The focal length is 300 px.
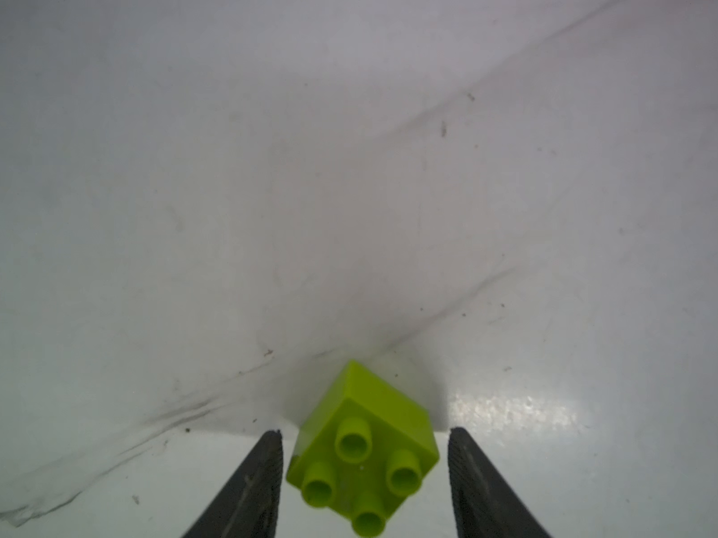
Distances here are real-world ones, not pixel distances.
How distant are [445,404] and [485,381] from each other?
1.4 centimetres

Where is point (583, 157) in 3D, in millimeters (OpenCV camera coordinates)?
(56, -26, 76)

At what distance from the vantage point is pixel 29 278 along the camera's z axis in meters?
0.084

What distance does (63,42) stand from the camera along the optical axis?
0.071 metres

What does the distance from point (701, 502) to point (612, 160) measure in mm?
113

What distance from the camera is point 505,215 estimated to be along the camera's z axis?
0.260 ft

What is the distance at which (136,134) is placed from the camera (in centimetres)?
7.6

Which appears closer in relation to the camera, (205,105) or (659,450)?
(205,105)

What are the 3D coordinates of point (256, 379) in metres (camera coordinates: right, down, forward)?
(-0.031, 0.031, 0.091)

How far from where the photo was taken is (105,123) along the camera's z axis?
0.247 ft

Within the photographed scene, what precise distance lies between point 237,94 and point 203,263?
42 millimetres

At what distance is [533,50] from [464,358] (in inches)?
2.96

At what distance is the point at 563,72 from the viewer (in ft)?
0.235

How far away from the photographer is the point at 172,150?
0.077 metres

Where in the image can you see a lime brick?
[363,461]

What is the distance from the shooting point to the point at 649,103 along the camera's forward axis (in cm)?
7.3

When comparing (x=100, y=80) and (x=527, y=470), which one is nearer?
(x=100, y=80)
